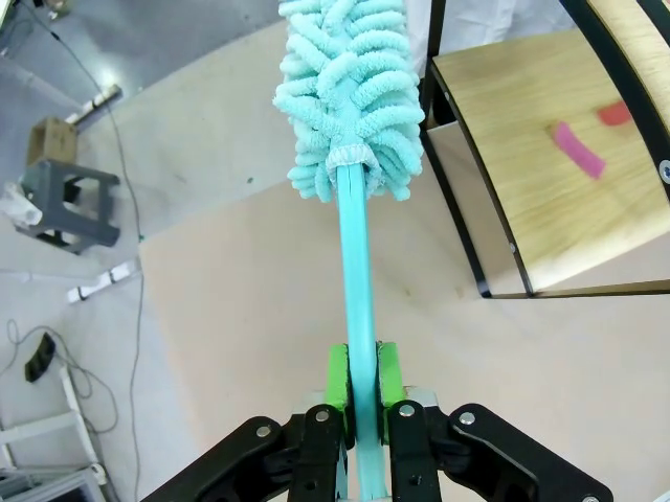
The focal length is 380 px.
Compared to the surface at <329, 428>, how much farther from the lens is the teal fluffy duster at <352, 94> (mm)? Answer in JSON. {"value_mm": 27}
Work out whether the surface at <149, 18> or the surface at <573, 338> is the more distant one. Answer in JSON. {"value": "surface at <149, 18>"}
How distant is the surface at <152, 39> from the surface at <149, 18> (mm)? Answer in JSON. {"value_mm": 209}
Any idea how far the surface at <573, 338> is from the surface at <329, 428> (mm)? Answer in JSON. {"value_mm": 394}
